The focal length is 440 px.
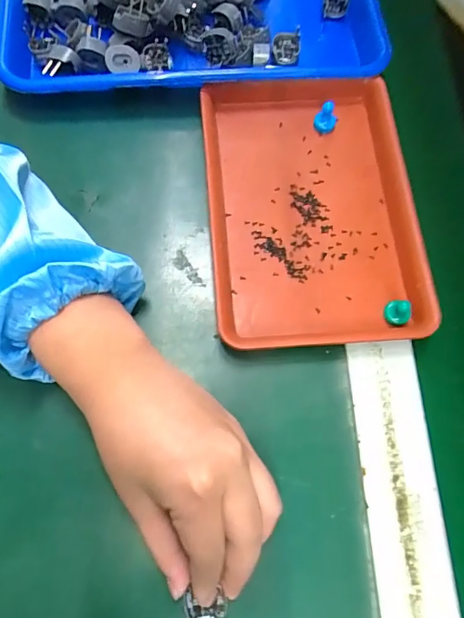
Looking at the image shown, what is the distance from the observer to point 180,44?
15.61 inches

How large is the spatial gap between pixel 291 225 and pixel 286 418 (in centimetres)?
15.0

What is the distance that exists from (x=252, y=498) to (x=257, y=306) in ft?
0.449

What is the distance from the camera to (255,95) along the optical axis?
38.1 cm

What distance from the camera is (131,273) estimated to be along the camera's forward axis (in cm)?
28.6

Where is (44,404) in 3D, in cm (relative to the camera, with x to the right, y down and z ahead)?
(-12.6, 6.4, 29.2)

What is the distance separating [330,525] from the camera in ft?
0.921

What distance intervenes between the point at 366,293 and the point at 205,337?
0.421 ft

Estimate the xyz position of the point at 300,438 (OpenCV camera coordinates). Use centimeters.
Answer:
(4.7, 9.0, 30.1)

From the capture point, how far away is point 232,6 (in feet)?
1.269

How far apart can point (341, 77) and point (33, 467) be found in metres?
0.387

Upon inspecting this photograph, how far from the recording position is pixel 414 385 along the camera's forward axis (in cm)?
31.3

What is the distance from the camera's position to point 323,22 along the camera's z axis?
0.423 metres

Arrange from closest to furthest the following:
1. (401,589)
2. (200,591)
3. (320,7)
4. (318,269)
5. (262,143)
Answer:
1. (200,591)
2. (401,589)
3. (318,269)
4. (262,143)
5. (320,7)

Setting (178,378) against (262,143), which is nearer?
(178,378)

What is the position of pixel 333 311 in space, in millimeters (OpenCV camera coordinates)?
(76, 2, 326)

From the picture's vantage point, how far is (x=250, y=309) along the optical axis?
323 millimetres

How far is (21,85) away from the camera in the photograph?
356 millimetres

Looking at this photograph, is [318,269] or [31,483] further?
[318,269]

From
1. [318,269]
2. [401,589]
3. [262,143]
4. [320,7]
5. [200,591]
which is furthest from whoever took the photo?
[320,7]

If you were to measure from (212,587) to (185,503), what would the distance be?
63mm

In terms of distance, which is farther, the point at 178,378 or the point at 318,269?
the point at 318,269

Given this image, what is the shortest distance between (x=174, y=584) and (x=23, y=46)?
0.427 m
